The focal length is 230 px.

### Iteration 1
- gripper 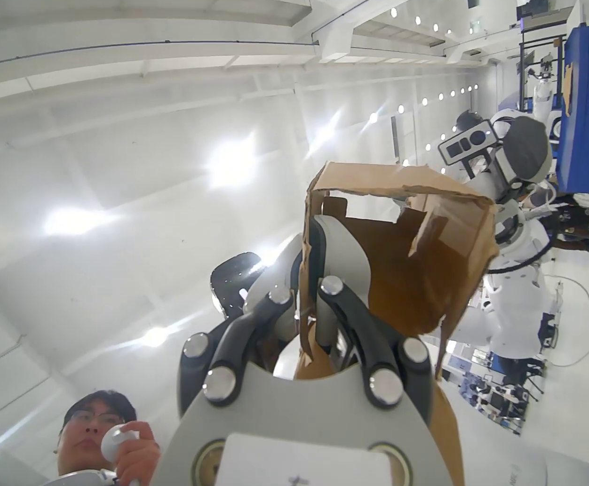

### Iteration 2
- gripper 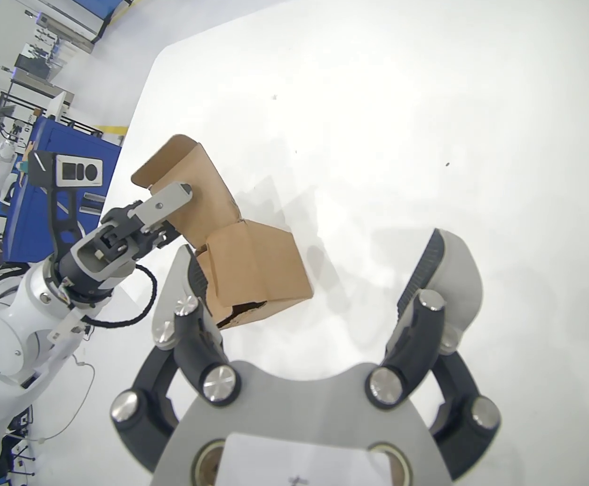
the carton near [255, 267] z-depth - 0.2m.
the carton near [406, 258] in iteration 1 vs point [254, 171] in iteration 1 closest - The carton near [406, 258] in iteration 1.
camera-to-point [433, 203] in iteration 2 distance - 0.2m.
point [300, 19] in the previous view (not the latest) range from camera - 3.7m.
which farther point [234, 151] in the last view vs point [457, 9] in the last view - Point [234, 151] in the last view.
